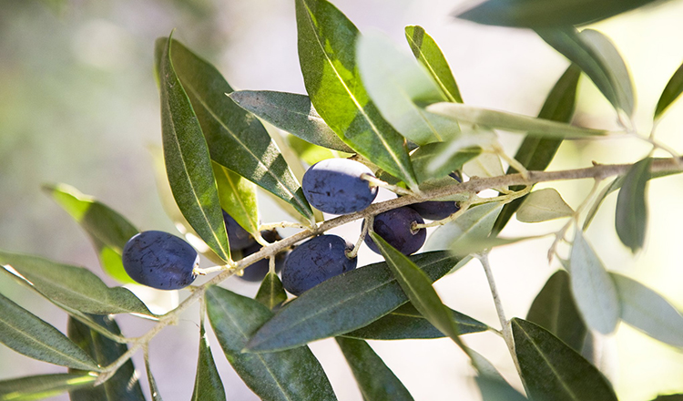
### How wide is the ripe dark olive near 160,261, for grasping purposes in mm?
14 mm.

### How wide is the green leaf near 188,159, for grasping purposes in mm?
11 mm.

### How long is the green leaf near 188,159, as best you can tell in mm?
58 mm.

